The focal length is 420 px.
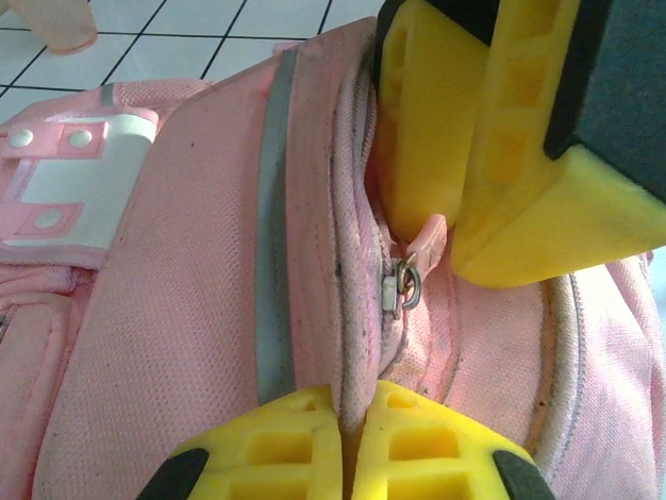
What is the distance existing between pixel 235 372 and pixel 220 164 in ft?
0.287

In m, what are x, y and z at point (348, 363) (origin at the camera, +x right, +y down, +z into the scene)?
(0.003, 0.022, 0.082)

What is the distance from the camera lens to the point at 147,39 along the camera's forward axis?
455mm

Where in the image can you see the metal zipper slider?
(401, 285)

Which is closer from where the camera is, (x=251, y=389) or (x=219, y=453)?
(x=219, y=453)

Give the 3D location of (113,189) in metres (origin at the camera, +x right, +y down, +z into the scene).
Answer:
(-0.116, -0.032, 0.220)

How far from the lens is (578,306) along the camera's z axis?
0.118 m

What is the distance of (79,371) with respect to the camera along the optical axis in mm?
152

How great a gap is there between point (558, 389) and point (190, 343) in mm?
113

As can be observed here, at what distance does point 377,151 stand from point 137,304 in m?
0.107

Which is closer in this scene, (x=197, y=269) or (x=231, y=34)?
(x=197, y=269)

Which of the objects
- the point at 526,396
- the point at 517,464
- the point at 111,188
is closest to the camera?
the point at 517,464

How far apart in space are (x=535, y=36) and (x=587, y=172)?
0.027 metres

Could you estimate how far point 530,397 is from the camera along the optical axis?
4.44 inches

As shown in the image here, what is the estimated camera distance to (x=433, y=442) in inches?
2.80

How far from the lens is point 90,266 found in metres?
0.190

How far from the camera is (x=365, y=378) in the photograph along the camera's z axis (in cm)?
8.1

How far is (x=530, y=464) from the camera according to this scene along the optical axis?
61 mm
